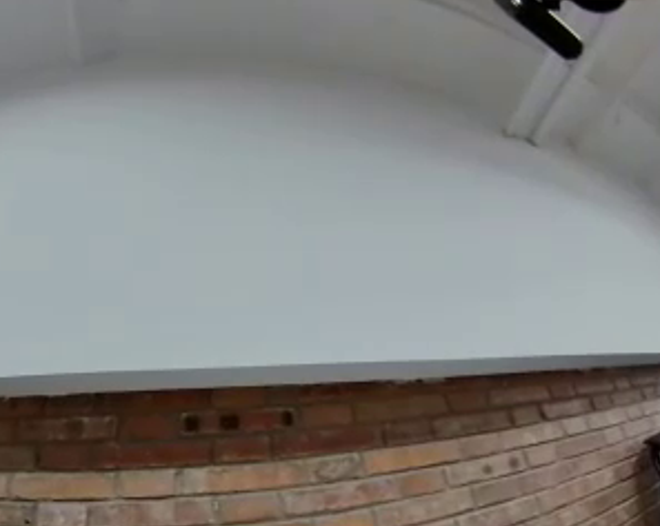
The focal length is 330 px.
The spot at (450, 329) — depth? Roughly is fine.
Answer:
0.70 meters.
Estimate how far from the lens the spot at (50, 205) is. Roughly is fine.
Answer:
0.74 meters.
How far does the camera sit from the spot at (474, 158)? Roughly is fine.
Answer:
1.35 meters.
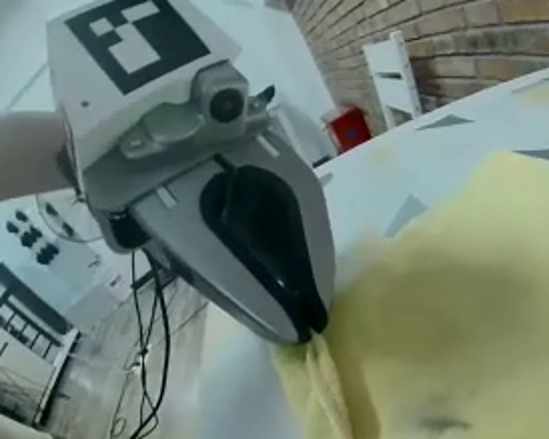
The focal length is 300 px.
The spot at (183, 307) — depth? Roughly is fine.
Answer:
2.15 meters.
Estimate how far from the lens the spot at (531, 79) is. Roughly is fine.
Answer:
0.35 meters.
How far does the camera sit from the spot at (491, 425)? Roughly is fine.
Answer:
0.07 meters.
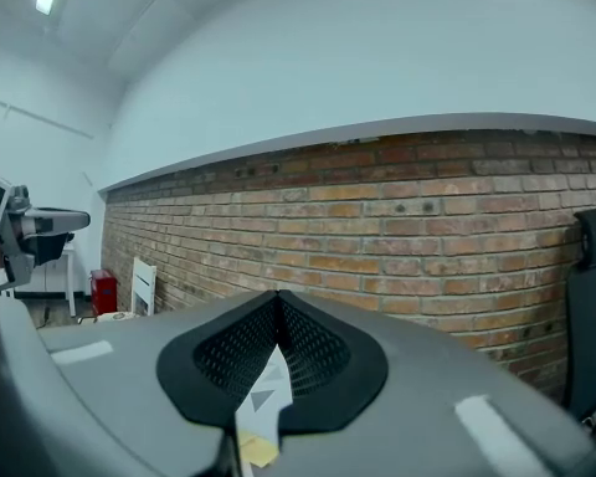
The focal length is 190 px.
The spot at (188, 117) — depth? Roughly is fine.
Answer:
0.74 meters.
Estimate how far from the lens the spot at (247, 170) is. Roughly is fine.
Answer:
0.76 meters.
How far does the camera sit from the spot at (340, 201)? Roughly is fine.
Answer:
0.61 meters.
